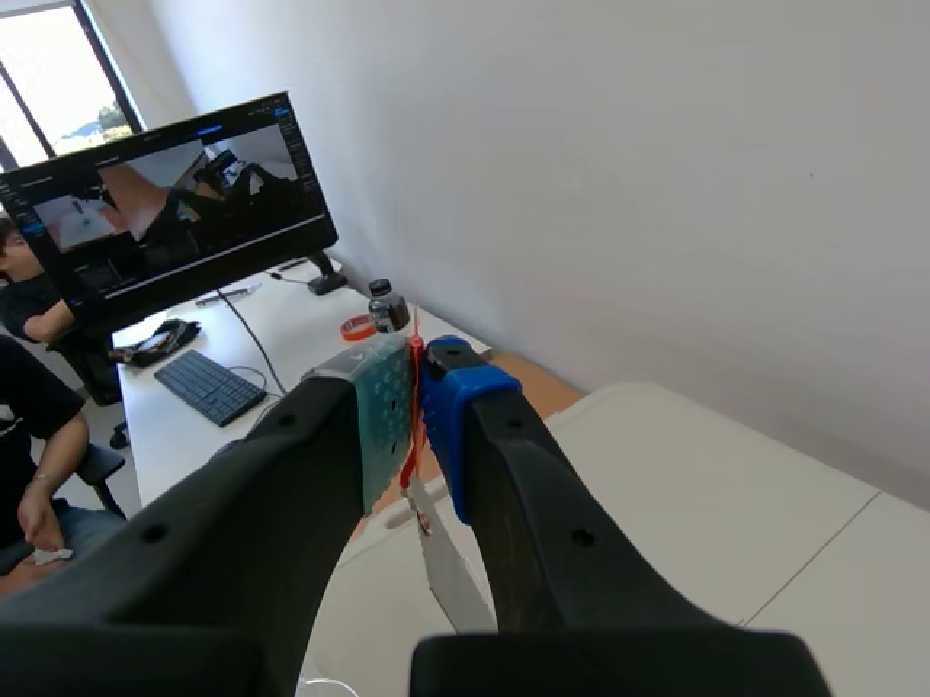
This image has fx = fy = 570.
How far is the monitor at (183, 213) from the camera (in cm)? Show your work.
Physical size ~ 59.6 cm
Edge pixels: (37, 256), (315, 176)
Apparent size = sqrt((315 - 37)**2 + (256 - 176)**2) = 289 px
Distance = focal length * physical size / apparent size = 570 * 59.6 / 289 = 117.6 cm
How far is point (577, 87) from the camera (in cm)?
71.5
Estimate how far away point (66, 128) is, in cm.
276.4
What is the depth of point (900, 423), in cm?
55.8
